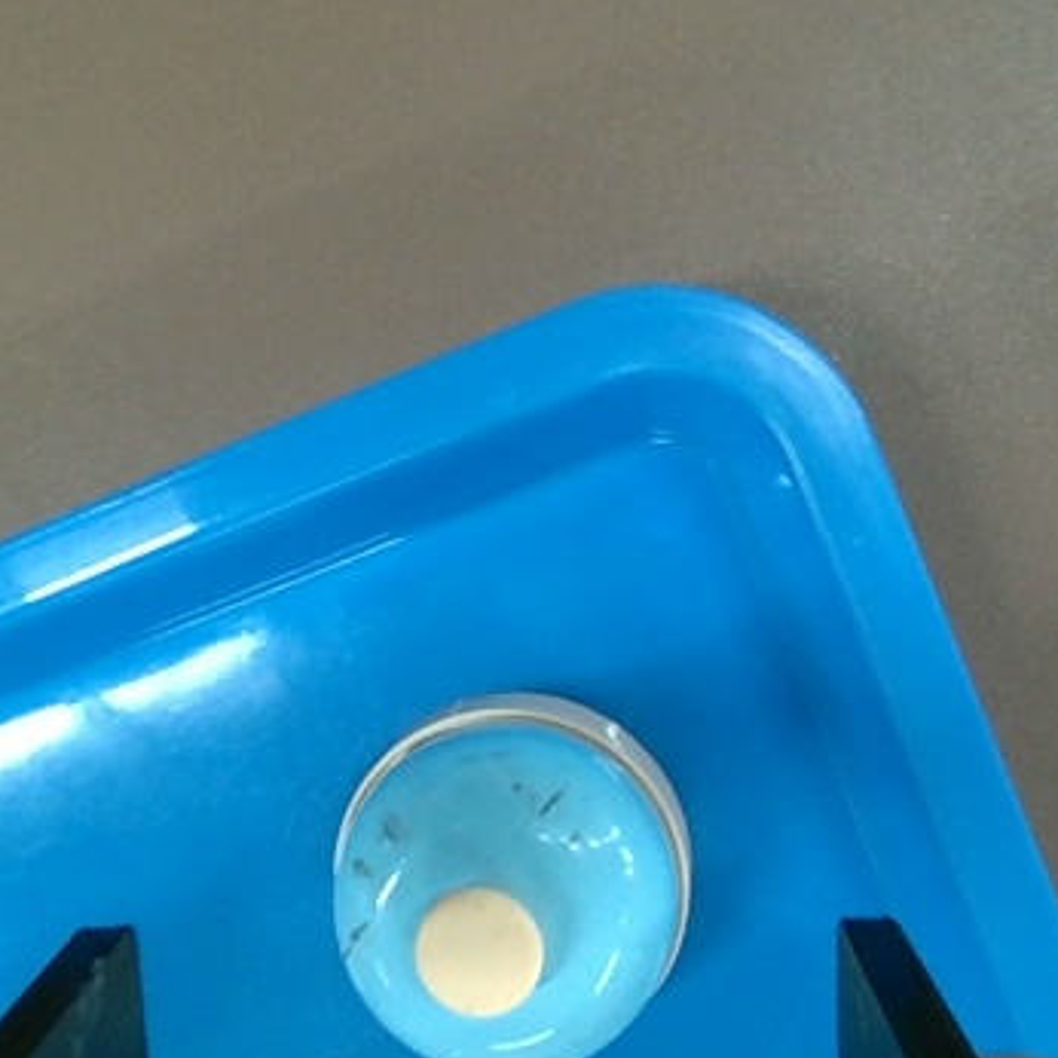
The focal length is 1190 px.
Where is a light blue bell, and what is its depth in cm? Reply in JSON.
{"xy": [509, 888], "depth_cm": 18.4}
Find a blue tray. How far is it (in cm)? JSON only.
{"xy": [863, 478], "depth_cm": 18.4}
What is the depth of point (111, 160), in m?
0.228
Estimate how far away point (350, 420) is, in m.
0.192
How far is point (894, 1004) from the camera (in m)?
0.125
